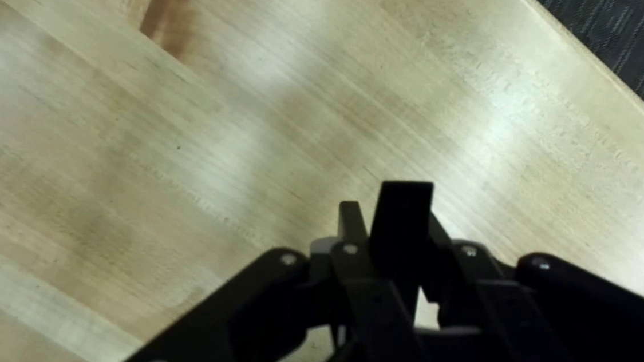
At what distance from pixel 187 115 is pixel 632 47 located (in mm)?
1528

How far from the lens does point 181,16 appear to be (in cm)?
19.9

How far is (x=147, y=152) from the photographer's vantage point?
0.209 metres

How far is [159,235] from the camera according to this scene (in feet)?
0.712

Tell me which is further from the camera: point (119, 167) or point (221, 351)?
point (119, 167)

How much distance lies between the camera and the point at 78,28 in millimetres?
197

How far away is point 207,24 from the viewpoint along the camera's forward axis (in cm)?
20.1

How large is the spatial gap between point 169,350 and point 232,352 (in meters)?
0.012

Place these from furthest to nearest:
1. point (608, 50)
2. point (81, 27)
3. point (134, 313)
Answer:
1. point (608, 50)
2. point (134, 313)
3. point (81, 27)

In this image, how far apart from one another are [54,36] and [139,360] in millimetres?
180

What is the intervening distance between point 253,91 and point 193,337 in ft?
0.472

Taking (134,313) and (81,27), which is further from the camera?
(134,313)

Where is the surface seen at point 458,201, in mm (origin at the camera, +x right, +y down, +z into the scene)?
(73, 11, 226)

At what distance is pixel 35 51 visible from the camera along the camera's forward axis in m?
0.197

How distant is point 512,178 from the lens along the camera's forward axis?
22.6cm

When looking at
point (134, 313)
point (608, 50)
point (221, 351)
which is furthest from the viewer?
point (608, 50)

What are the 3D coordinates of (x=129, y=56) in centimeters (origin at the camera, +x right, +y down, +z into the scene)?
(-9.3, -6.0, 20.1)

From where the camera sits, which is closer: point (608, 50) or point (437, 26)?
point (437, 26)

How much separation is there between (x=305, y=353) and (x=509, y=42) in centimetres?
19.7

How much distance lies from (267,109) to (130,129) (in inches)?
2.70

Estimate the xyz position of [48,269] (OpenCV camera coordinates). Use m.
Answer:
(-0.143, 0.046, 0.215)

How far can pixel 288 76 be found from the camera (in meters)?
0.208

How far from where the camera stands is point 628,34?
50.77 inches
